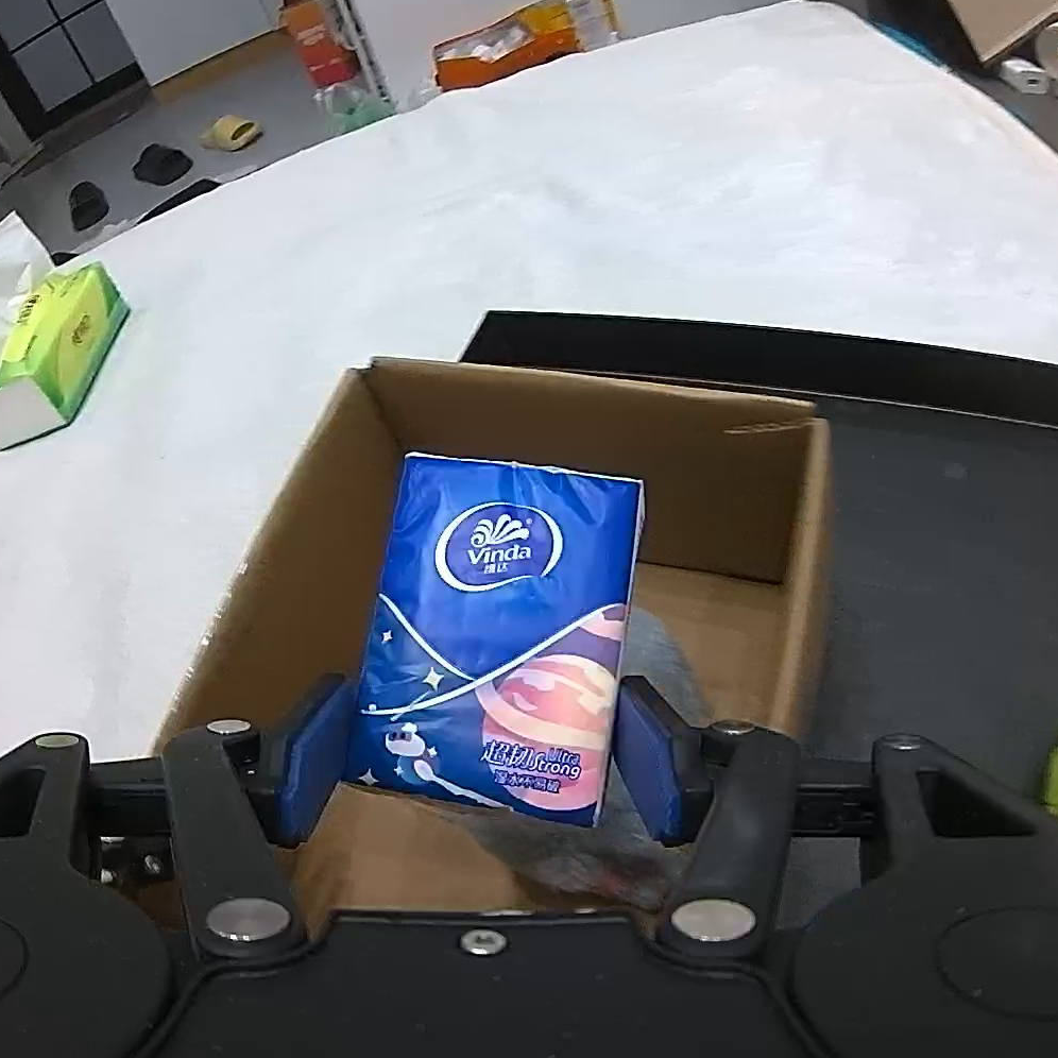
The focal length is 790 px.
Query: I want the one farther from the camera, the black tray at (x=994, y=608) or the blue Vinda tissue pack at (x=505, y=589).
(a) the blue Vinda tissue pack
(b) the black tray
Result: b
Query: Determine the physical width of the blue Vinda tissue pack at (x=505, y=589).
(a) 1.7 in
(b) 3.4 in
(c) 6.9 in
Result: a
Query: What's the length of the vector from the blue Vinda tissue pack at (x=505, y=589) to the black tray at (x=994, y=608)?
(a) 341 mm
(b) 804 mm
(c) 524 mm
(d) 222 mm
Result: d
